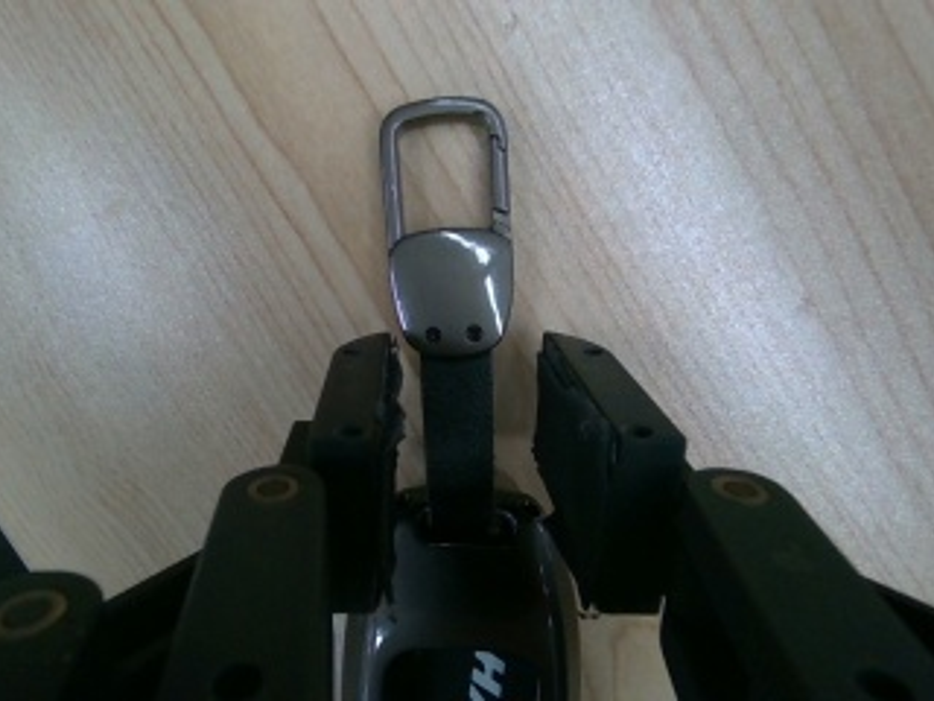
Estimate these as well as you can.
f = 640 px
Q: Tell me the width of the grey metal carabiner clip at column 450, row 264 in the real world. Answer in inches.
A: approx. 0.8 in
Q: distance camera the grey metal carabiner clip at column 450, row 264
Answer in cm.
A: approx. 9.9 cm
